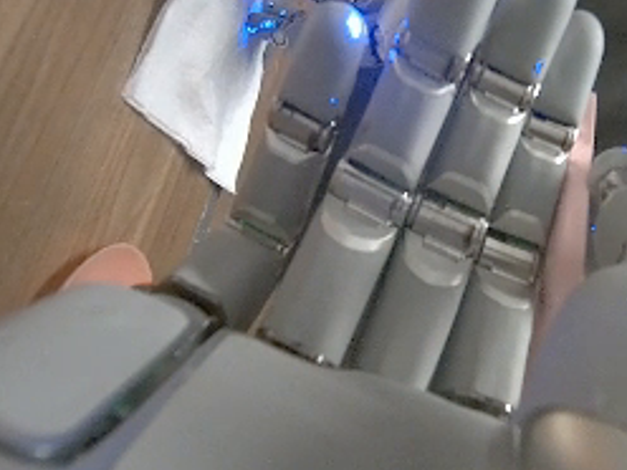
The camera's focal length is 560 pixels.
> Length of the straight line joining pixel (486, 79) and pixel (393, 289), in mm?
41
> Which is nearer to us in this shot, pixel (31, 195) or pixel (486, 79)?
pixel (486, 79)
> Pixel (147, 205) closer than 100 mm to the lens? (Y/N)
N
